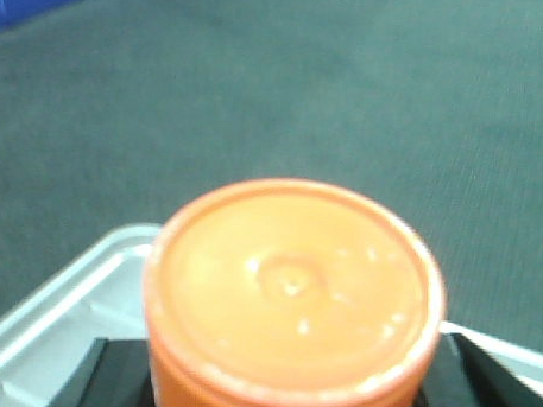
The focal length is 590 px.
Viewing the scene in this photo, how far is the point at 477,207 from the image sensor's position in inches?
11.90

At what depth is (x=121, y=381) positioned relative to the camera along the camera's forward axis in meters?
0.093

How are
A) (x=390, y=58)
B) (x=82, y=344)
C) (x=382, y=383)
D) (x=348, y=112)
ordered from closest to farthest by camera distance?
(x=382, y=383) < (x=82, y=344) < (x=348, y=112) < (x=390, y=58)

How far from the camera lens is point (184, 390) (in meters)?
0.076

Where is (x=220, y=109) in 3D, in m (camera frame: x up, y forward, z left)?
(0.061, 0.383, 0.033)

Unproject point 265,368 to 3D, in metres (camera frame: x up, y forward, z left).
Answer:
(-0.021, 0.073, 0.001)

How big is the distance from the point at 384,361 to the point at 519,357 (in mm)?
160

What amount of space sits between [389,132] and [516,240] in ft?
0.379

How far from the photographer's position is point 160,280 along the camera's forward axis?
8.2 cm

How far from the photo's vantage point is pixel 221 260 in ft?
0.282

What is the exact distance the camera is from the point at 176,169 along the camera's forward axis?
319mm

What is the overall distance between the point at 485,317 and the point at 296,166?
0.439 feet

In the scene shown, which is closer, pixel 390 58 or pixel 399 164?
pixel 399 164

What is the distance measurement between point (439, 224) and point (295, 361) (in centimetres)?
22.8

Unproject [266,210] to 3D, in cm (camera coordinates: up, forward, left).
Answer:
(-0.1, 9.4, 0.1)

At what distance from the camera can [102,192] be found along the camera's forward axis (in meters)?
0.297

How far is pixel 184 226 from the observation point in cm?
9.0

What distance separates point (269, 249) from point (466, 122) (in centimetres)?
32.6

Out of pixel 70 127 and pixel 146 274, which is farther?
pixel 70 127

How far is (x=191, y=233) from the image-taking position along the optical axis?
0.089m

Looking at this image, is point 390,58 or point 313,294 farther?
point 390,58

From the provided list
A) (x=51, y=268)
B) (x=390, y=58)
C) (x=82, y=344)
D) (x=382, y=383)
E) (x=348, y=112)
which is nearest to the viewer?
(x=382, y=383)

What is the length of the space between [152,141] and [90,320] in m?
0.142
